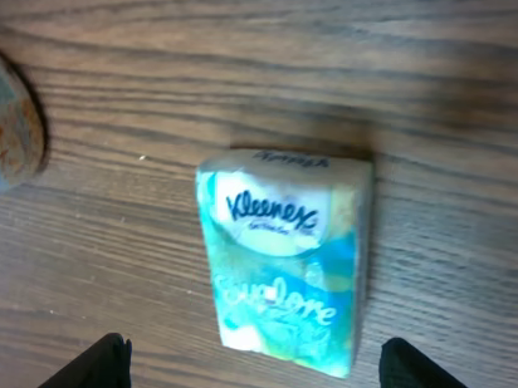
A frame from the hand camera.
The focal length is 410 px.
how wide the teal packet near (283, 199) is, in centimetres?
roughly 5.2 centimetres
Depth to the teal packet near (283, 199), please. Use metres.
Looks like 0.120 metres.
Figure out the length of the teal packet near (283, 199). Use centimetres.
Best guess, 7.3 centimetres.
